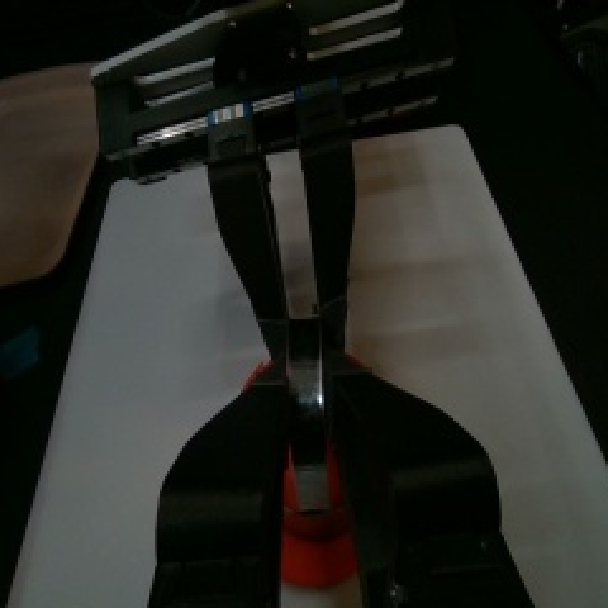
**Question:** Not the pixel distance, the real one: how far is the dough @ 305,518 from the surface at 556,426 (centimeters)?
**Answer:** About 12.3 cm.

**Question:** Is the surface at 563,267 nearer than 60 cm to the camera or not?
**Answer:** Yes

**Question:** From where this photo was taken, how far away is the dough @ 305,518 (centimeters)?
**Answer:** The depth is 15.2 cm.

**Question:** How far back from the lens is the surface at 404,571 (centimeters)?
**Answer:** I'd estimate 7.1 cm.

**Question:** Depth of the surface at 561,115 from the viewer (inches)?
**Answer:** Maybe 11.5 in.

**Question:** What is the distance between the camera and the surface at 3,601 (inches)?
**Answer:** Looks like 6.7 in.

